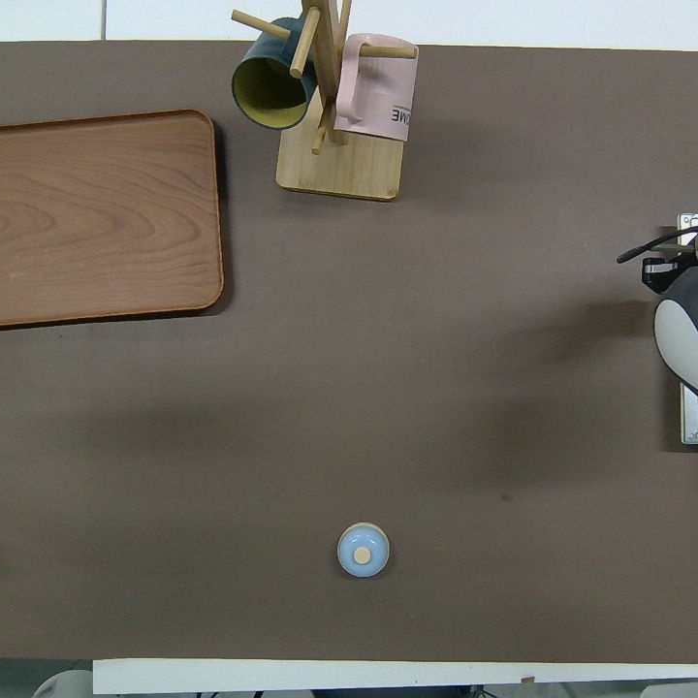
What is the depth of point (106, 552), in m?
0.819
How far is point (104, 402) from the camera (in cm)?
84.3
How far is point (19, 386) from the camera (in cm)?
84.3
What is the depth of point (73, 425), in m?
0.838
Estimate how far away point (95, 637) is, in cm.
81.2
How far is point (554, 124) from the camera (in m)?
0.881
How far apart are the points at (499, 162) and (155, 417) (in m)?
0.559
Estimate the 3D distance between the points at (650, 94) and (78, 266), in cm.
78.7
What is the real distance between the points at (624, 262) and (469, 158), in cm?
24.6
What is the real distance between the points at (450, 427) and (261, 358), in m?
0.258
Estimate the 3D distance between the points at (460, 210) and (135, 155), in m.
0.434
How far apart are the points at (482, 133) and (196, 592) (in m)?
0.697
